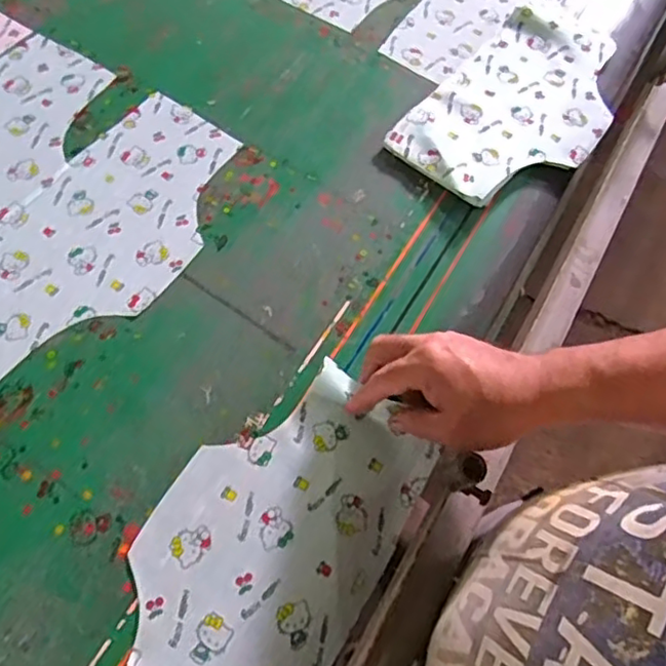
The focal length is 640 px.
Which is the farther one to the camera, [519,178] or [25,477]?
[519,178]

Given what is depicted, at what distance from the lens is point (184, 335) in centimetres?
57.3

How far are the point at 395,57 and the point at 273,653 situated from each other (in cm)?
61.2

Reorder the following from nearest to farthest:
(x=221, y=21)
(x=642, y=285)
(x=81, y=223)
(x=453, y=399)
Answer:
1. (x=453, y=399)
2. (x=81, y=223)
3. (x=221, y=21)
4. (x=642, y=285)

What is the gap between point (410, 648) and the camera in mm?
516

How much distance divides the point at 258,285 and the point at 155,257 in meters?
0.101

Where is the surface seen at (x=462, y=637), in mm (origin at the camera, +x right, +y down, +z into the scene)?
(78, 176, 408)

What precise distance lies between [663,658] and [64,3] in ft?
2.779

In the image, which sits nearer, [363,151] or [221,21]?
[363,151]

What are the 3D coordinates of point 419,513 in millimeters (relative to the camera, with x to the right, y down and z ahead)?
(70, 139, 535)

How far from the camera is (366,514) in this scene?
1.735 feet

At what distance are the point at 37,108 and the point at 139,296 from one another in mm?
265

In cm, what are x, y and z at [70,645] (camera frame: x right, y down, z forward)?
(-17.7, 20.7, 48.3)

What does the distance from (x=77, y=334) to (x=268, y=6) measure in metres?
0.473

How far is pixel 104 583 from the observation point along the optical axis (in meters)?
0.496

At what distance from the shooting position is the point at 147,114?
0.670 meters

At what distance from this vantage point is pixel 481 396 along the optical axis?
18.27 inches

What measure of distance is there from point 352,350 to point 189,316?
0.149 meters

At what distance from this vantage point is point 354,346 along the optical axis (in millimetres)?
570

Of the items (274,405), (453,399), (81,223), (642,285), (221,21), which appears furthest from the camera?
(642,285)

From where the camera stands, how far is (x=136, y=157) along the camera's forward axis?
0.644m

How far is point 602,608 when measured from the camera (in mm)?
328
